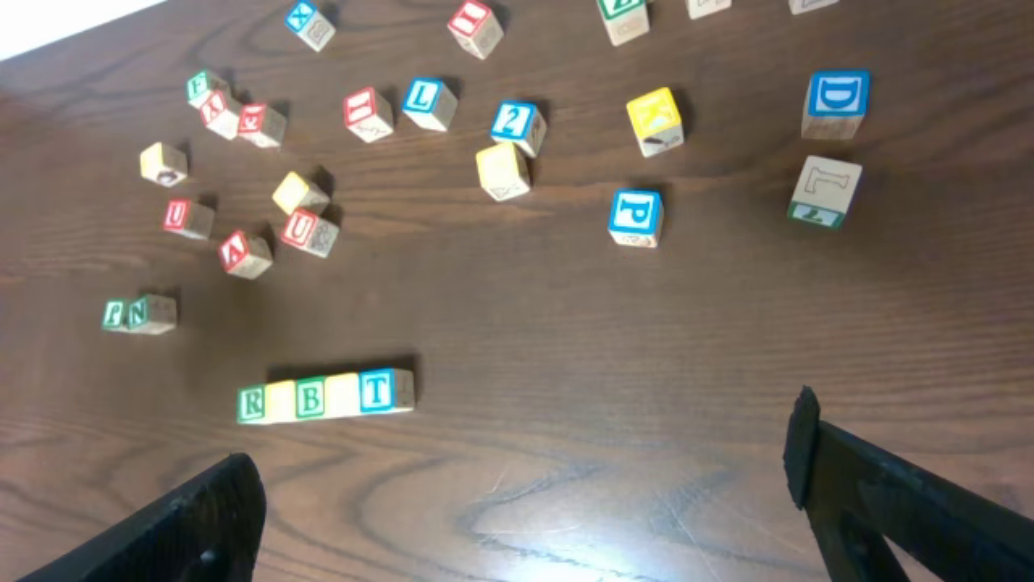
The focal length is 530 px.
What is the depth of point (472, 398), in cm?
38.8
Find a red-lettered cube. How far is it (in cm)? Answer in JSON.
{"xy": [367, 107], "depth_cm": 44.5}
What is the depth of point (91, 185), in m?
0.617
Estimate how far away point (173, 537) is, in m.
0.073
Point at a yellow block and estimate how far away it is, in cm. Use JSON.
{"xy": [655, 115], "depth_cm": 35.2}
